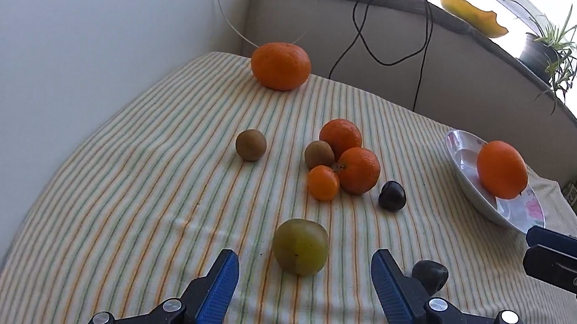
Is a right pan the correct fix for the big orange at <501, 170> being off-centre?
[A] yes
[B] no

[A] yes

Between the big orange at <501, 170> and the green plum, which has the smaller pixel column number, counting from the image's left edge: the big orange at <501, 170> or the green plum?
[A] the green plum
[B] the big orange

[A] the green plum

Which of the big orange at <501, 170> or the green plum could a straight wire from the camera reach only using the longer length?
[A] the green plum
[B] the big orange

[B] the big orange

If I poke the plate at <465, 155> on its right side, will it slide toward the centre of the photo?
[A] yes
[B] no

[A] yes

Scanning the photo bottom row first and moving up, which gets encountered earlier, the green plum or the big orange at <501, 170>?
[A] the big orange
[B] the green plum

[B] the green plum

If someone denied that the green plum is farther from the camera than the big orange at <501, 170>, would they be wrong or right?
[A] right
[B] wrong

[A] right

